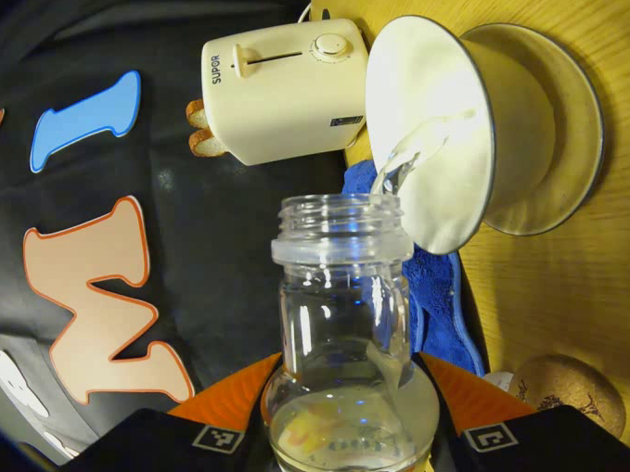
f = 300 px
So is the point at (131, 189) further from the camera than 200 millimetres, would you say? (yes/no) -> yes
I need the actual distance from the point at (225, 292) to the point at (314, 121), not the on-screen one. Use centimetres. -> 32.0
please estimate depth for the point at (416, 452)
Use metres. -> 0.063
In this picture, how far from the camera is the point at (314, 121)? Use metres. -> 0.258
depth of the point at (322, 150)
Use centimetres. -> 38.7
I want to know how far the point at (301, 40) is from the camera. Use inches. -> 9.2
